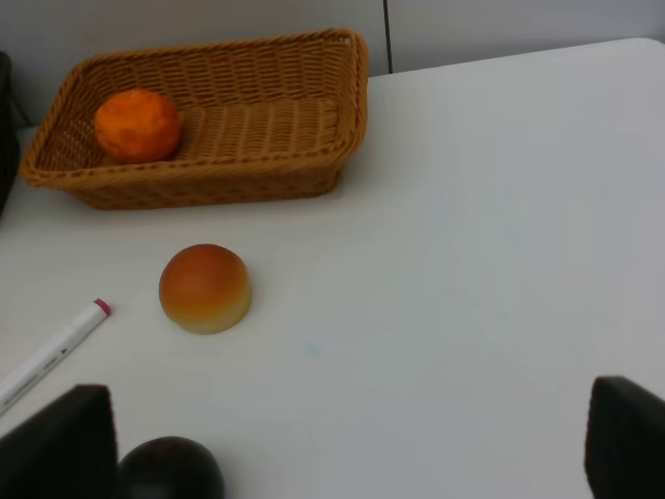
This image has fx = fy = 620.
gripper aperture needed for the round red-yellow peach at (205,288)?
approx. 0.07 m

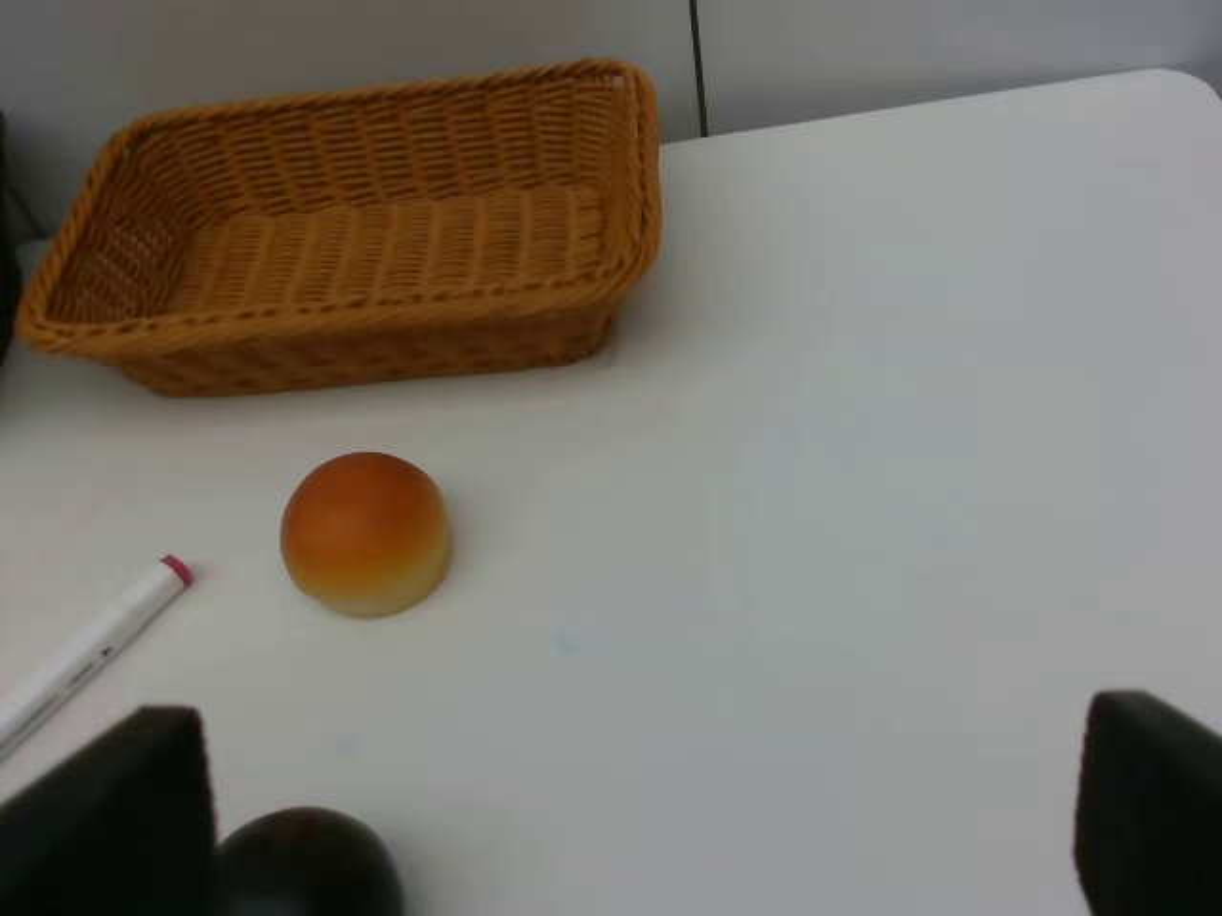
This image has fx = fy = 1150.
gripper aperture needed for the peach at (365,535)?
approx. 0.07 m

